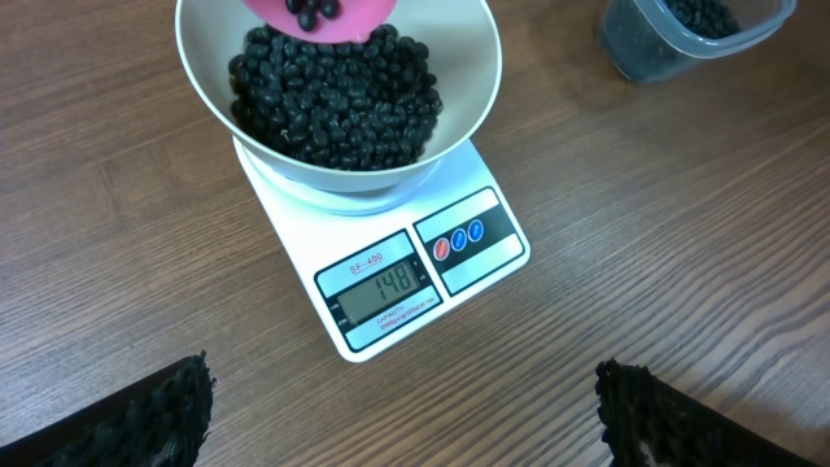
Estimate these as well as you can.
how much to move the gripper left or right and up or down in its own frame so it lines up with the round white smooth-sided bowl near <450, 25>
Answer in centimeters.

Right 2.2cm / up 7.4cm.

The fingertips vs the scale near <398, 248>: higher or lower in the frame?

Lower.

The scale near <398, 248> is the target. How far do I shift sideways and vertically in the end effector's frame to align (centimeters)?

Left 1.1cm / down 5.7cm.

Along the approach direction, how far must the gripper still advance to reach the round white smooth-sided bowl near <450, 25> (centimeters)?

23.0cm.

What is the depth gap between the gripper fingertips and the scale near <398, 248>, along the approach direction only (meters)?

0.172m.

